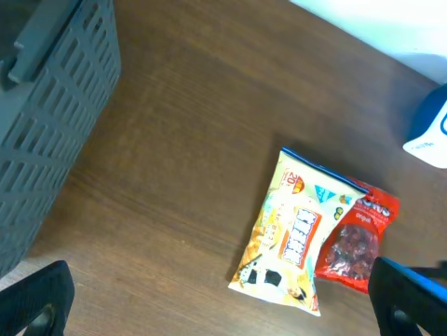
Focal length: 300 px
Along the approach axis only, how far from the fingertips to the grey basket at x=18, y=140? Approx. 14.9 centimeters.
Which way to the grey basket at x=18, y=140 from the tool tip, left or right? Should be left.
